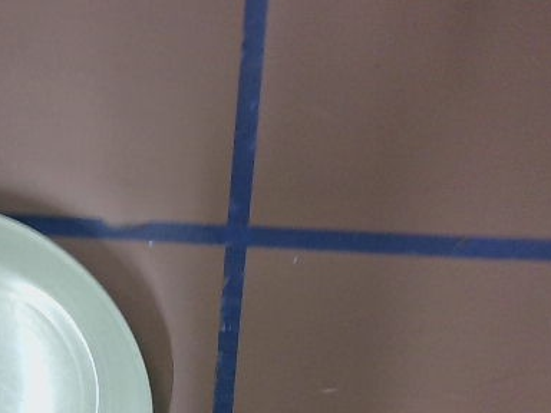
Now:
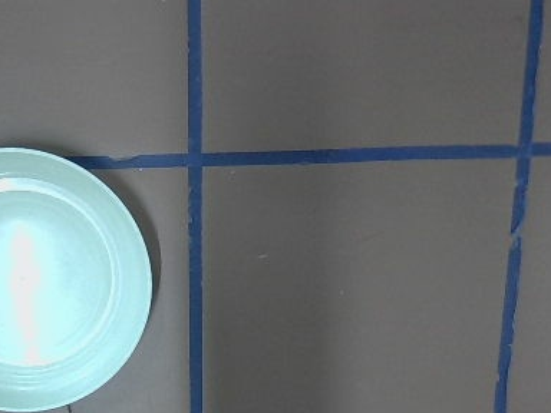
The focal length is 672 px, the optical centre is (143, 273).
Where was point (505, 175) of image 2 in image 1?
out of view
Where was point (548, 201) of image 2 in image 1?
out of view
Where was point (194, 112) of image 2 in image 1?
[241, 163]
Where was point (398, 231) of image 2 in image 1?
out of view
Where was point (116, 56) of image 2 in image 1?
[122, 66]
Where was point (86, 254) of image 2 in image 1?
[60, 365]
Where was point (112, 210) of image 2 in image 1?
[100, 308]
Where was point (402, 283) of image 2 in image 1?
out of view
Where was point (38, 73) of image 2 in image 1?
out of view
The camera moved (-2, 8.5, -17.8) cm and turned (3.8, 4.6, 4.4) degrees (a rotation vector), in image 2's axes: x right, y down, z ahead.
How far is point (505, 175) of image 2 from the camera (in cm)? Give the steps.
Same point in image 1: out of view, so can't triangulate
Depth by eye ≈ 48.6 cm
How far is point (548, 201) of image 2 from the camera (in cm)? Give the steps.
Same point in image 1: out of view, so can't triangulate
Depth by eye ≈ 49.0 cm
